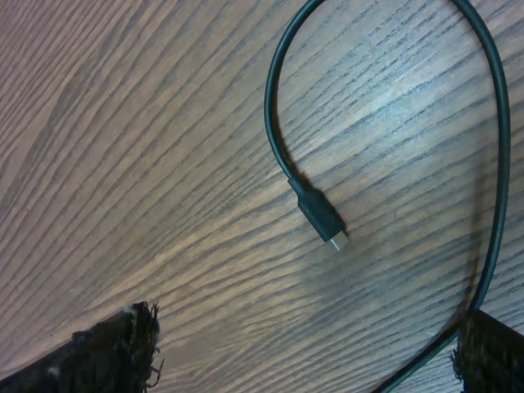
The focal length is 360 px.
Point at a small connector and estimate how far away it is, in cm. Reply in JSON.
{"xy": [319, 211], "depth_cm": 17.1}
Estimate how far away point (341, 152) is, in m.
0.165
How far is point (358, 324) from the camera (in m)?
0.179
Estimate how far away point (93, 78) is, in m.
0.209
